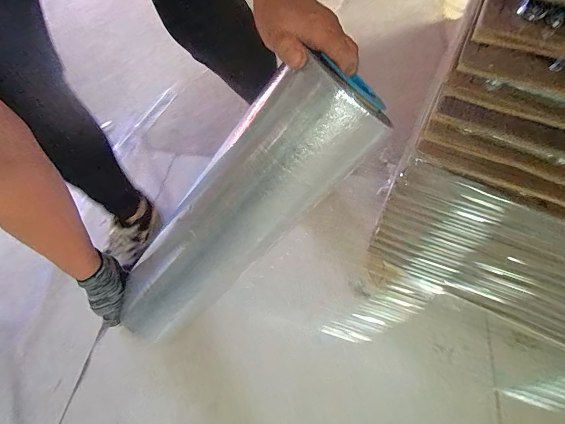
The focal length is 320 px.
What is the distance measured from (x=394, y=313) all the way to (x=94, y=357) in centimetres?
63.5

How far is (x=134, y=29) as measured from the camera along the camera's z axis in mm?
1303

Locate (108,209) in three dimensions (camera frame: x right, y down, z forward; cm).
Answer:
(-38.3, -0.5, 71.6)

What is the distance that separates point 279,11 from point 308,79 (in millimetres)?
85

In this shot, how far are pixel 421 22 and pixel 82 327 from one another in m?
1.636

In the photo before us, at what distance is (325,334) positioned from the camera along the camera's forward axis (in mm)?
713

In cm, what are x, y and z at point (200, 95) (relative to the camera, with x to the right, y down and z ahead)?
(-27.7, -39.6, 110.2)

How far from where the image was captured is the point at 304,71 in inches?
12.69

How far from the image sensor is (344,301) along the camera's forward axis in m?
0.726

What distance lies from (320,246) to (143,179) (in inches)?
20.25

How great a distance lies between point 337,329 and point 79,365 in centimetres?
53.9

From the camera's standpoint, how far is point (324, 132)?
1.055 ft

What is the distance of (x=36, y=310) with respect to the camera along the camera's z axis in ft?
2.357

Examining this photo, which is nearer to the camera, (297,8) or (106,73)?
(297,8)

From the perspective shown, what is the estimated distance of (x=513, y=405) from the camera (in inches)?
25.04

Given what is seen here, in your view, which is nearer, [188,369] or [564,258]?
[564,258]

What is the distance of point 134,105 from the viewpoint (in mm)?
1040

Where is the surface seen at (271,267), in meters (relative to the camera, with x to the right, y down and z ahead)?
(-0.026, 0.130, 0.764)

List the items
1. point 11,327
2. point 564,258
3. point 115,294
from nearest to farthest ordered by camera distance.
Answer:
1. point 564,258
2. point 115,294
3. point 11,327

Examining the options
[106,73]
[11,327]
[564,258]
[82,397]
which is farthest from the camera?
[106,73]

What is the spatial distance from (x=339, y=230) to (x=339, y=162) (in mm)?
467

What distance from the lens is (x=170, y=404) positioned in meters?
0.623

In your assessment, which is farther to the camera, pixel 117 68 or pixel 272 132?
pixel 117 68
